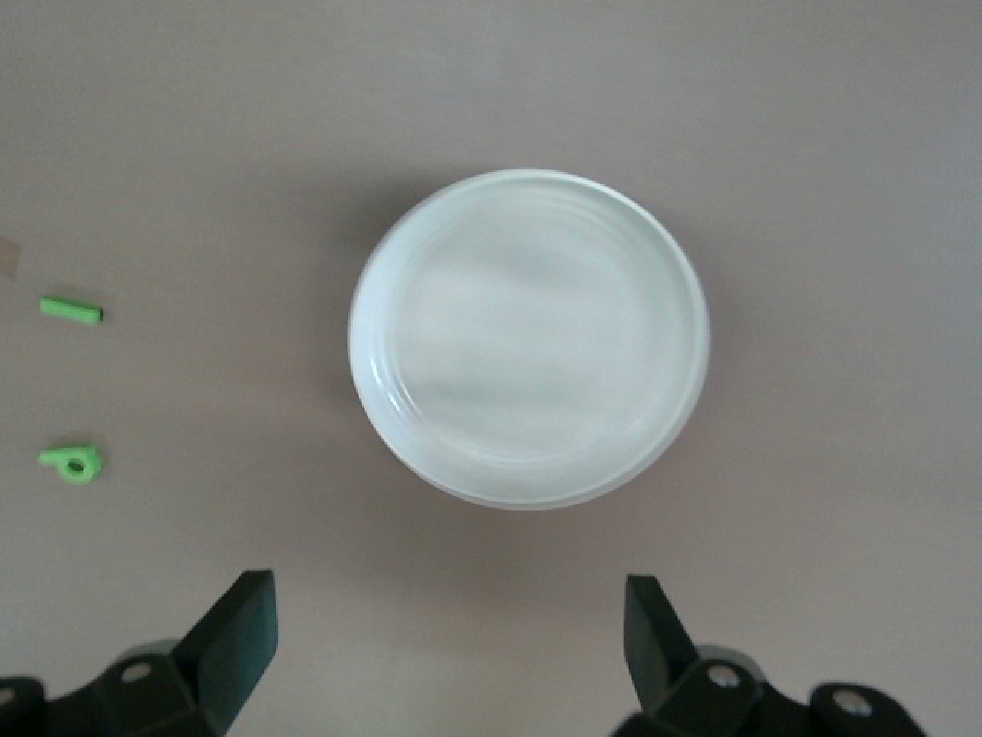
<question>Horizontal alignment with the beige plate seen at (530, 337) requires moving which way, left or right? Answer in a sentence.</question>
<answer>To reach the beige plate seen at (530, 337), the hand has to go right.</answer>
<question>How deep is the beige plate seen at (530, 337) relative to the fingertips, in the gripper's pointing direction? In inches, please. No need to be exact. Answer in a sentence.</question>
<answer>Along where the gripper points, the separation between its tips and the beige plate seen at (530, 337) is 8 inches.</answer>
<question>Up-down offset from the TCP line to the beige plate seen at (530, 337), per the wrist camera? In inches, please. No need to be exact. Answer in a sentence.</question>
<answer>For the arm to point straight at the beige plate seen at (530, 337), its up/down shift in the gripper's own frame is 2 inches up.</answer>
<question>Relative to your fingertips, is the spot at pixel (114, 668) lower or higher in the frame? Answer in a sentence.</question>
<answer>The spot at pixel (114, 668) is lower in the frame.</answer>
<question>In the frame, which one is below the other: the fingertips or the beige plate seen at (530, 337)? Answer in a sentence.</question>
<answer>In the frame, the fingertips are below the beige plate seen at (530, 337).</answer>
